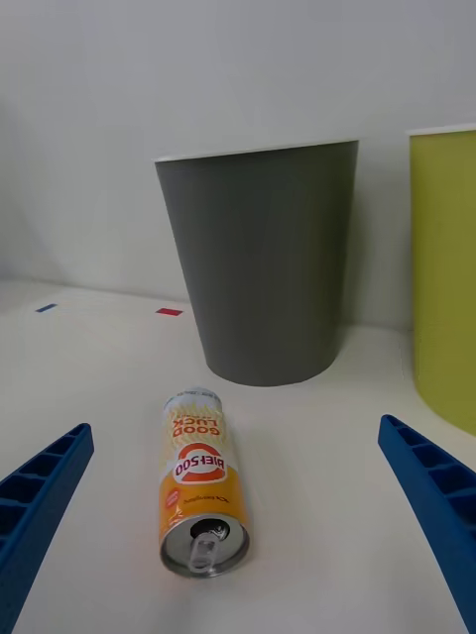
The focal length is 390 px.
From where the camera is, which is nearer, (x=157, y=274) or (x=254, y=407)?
(x=254, y=407)

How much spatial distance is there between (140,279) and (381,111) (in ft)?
1.497

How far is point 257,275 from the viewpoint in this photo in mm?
347

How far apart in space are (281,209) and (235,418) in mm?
191

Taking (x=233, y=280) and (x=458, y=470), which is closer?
(x=458, y=470)

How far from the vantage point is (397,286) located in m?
0.465

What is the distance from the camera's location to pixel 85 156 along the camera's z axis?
0.630 meters

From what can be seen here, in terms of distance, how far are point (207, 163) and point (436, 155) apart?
0.535ft

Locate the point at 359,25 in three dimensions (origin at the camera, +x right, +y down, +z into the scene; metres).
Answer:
(0.120, -0.287, 0.377)

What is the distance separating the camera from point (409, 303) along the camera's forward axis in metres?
0.467

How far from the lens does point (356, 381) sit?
1.294ft

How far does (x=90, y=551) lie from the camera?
252 millimetres

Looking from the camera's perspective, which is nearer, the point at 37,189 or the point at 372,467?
the point at 372,467

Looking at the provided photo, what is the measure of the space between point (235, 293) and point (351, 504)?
196 mm

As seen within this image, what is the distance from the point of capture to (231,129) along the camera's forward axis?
48.6 cm

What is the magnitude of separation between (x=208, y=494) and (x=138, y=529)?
0.079m

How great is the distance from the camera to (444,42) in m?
0.348

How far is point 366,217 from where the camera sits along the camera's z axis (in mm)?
448

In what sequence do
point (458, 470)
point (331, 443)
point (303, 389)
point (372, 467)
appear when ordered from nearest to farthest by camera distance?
point (458, 470), point (372, 467), point (331, 443), point (303, 389)

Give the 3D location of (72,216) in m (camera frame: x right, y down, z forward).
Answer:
(-0.300, -0.186, 0.710)

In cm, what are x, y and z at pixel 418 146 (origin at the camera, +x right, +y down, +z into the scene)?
(12.7, -12.0, 26.9)

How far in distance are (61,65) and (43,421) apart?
524 mm

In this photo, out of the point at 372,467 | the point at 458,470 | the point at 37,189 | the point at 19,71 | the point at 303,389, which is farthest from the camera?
the point at 37,189
